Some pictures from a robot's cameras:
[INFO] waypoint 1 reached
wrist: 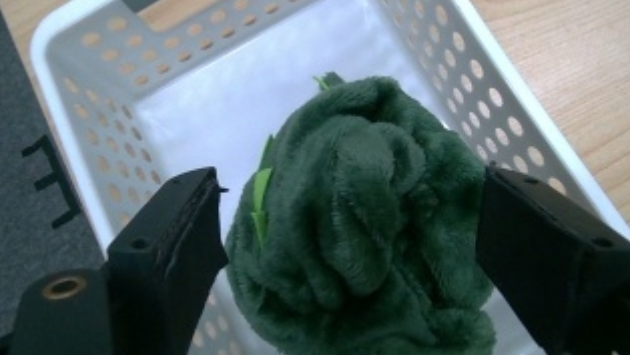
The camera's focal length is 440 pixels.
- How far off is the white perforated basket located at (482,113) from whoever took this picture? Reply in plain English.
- The camera is separated from the white perforated basket located at (482,113) by 8 inches.
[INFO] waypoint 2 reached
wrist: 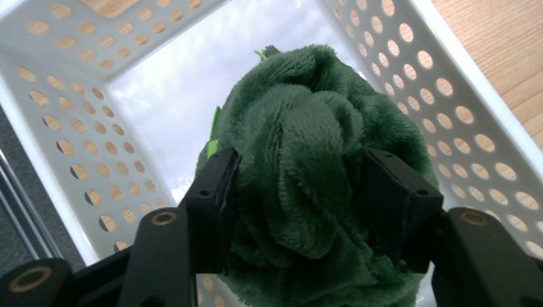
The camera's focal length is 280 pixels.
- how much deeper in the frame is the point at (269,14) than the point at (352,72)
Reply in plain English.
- From the viewpoint, the point at (269,14) is farther than the point at (352,72) by approximately 3 inches.
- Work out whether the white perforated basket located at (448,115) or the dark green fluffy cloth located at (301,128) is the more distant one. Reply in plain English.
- Comparing the dark green fluffy cloth located at (301,128) and the white perforated basket located at (448,115), the more distant object is the white perforated basket.
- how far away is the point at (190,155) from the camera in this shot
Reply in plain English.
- The point at (190,155) is at a depth of 7 inches.
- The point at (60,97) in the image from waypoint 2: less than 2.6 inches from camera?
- Nope
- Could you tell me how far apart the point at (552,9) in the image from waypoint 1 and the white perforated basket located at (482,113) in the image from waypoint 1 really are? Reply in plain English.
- As the crow flies, the point at (552,9) in the image from waypoint 1 to the white perforated basket located at (482,113) in the image from waypoint 1 is 4 inches.
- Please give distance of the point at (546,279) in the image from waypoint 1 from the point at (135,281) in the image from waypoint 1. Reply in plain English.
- Taking depth into account, the point at (546,279) in the image from waypoint 1 and the point at (135,281) in the image from waypoint 1 are 3 inches apart.
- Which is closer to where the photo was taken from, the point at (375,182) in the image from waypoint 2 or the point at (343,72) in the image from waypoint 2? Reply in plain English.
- Of the point at (375,182) in the image from waypoint 2 and the point at (343,72) in the image from waypoint 2, the camera is closer to the point at (375,182) in the image from waypoint 2.
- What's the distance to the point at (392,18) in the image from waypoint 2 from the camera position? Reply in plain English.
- Measured from the camera, the point at (392,18) in the image from waypoint 2 is 5 inches away.
